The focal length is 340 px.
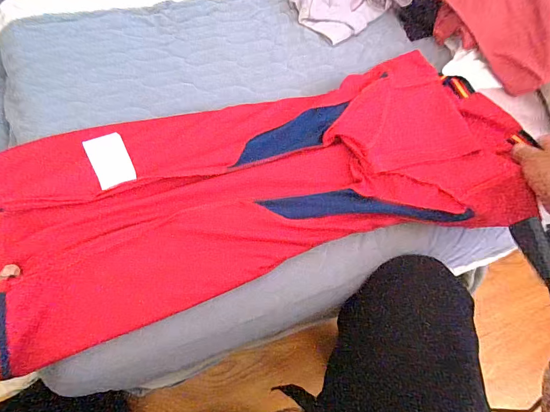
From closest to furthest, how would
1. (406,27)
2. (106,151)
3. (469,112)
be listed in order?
1. (106,151)
2. (469,112)
3. (406,27)

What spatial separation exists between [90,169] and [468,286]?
2.556 ft

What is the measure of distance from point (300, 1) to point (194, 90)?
0.23 metres

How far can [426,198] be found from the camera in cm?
40.7

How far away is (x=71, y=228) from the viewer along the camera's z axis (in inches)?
13.43

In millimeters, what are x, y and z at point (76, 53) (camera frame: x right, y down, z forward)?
(-269, -208, 435)

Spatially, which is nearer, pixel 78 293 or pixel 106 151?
pixel 78 293

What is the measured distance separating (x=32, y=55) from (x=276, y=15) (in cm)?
35.5

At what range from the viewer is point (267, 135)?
1.367 ft

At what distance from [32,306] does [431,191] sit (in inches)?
17.51

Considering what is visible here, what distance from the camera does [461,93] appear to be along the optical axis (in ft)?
1.65

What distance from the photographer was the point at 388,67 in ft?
1.64

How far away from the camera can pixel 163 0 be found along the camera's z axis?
0.50 m

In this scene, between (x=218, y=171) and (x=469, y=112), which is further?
(x=469, y=112)

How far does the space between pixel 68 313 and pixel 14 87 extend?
0.32 m

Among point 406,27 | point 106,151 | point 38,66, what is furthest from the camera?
point 406,27

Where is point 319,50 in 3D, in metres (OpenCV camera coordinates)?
(0.066, -0.238, 0.520)

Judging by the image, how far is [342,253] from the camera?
41.2 centimetres

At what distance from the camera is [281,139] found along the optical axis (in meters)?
0.42

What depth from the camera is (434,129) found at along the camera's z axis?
46.7 centimetres

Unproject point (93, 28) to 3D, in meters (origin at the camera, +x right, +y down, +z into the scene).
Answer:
(-0.258, -0.253, 0.458)

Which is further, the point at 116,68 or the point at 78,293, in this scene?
the point at 116,68

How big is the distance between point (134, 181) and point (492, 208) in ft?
1.39
